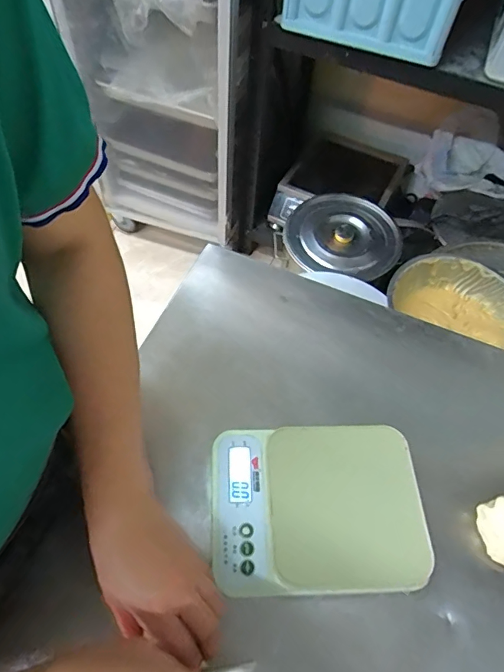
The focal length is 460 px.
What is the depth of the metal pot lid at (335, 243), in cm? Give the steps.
Opposite edges: (282, 238), (402, 238)
Physical size ~ 33.6 cm
Size in the image = 402 - 282 = 120 px
Distance from the camera = focal length * physical size / size in the image = 460 * 33.6 / 120 = 128.8 cm
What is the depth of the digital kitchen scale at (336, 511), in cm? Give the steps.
Opposite edges: (211, 513), (425, 513)
Physical size ~ 20.1 cm
Size in the image = 425 - 211 = 214 px
Distance from the camera = focal length * physical size / size in the image = 460 * 20.1 / 214 = 43.2 cm
